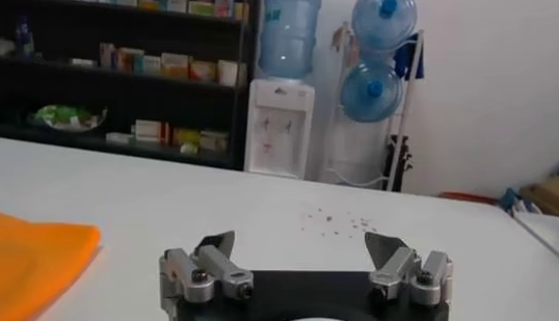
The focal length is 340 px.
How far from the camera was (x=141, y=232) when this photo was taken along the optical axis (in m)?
0.45

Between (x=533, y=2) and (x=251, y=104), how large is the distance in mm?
1512

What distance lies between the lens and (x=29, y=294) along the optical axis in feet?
0.98

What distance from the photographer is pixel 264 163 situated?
5.531 ft

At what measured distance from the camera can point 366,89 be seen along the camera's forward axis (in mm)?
1470

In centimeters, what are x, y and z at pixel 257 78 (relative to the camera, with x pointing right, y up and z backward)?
(-11.4, 42.1, -174.7)

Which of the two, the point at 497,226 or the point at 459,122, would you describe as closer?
the point at 497,226

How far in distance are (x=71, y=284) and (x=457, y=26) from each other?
1.99m

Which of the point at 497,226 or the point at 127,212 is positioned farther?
the point at 497,226

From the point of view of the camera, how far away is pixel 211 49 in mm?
1875

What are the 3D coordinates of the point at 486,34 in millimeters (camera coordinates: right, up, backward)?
(1083, 656, -1742)

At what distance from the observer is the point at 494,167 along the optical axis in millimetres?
1945

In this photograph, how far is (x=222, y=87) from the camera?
1.66 meters

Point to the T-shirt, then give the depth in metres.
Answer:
[11, 266], 0.327 metres

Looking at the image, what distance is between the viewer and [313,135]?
78.33 inches

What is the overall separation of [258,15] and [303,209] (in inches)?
58.15

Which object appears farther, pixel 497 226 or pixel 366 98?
pixel 366 98

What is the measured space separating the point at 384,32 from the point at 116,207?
50.10 inches
